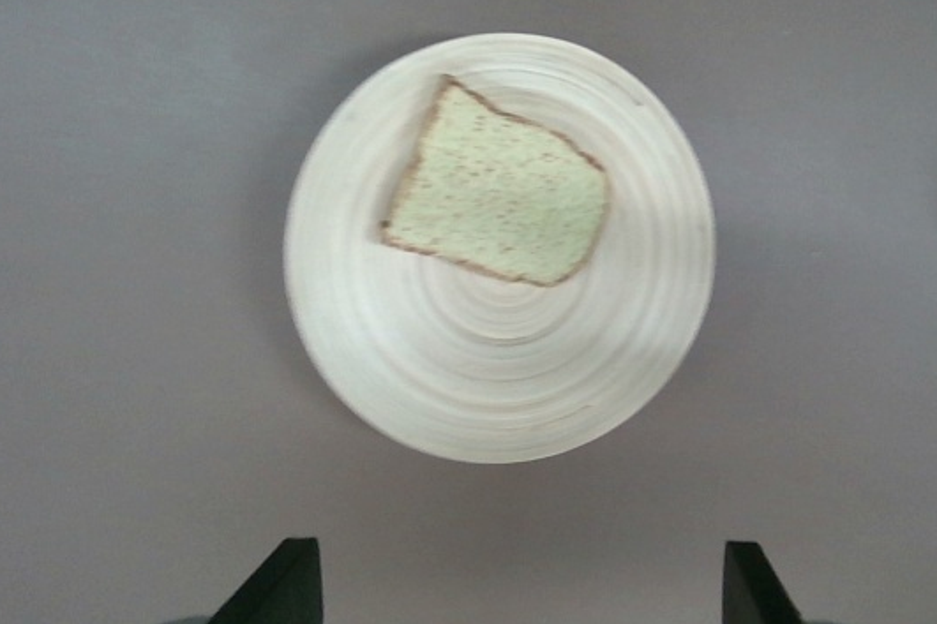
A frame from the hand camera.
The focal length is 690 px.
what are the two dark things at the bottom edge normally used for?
gripping and picking things up
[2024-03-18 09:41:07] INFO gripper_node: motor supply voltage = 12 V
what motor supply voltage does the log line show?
the log shows a motor supply voltage of 12 V.
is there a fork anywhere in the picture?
no, there's no fork in view.
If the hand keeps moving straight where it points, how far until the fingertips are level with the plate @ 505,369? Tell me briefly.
Looking down the gripper's axis, the fingertips are behind the plate @ 505,369 by 0.357 meters.
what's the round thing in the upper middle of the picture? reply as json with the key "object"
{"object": "plate"}
